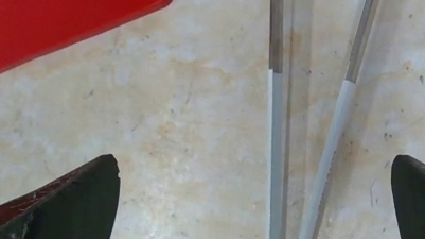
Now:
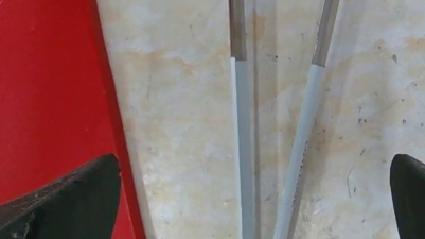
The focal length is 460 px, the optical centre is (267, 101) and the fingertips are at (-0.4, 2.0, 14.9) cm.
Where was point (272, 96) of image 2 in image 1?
[304, 107]
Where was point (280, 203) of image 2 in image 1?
[306, 208]
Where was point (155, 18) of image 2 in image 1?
[198, 30]
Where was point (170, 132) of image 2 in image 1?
[206, 136]
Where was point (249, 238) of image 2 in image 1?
out of view
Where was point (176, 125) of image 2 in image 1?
[212, 130]
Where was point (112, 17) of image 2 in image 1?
[159, 26]
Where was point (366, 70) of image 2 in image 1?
[393, 88]
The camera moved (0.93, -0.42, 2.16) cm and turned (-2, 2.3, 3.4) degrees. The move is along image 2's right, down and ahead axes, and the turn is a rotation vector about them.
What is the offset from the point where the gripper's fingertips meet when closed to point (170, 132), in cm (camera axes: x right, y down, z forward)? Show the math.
Match in image 1: (206, 136)
Lens distortion: small
Without the rotation = (206, 136) rotated by (2, -2.3, -3.4) degrees = (189, 124)
Shift in x = 189 - 170 = 19 px
Pixels from centre = 189 - 267 = -78 px
Depth = (focal length * move right - pixels from centre * move ahead) / shift = (460 * 0.93 - (-78) * 2.16) / 19 = (427.8 - (-168.48)) / 19 = 596.28 / 19 = 31.4 cm
Right of the camera = (x - centre x) * depth / focal length = (170 - 267) * 31.4 / 460 = -6.6 cm
Down from the camera = (y - centre y) * depth / focal length = (132 - 101) * 31.4 / 460 = 2.1 cm
From the fingertips = (right, down, depth) - fingertips = (-6.6, 2.1, 31.4) - (-0.4, 2.0, 14.9) = (-6.2, 0.1, 16.5) cm
If I closed now, would that point be between the fingertips? no
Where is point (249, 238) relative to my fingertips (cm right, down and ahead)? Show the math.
Match in image 1: out of view, so can't triangulate
Depth ≈ 28.9 cm
Right of the camera = (x - centre x) * depth / focal length = (249 - 267) * 28.9 / 460 = -1.1 cm
Down from the camera = (y - centre y) * depth / focal length = (238 - 101) * 28.9 / 460 = 8.6 cm
From the fingertips = (right, down, depth) - fingertips = (-1.1, 8.6, 28.9) - (-0.4, 2.0, 14.9) = (-0.7, 6.6, 14.0) cm
If I closed now, would that point be between the fingertips? no
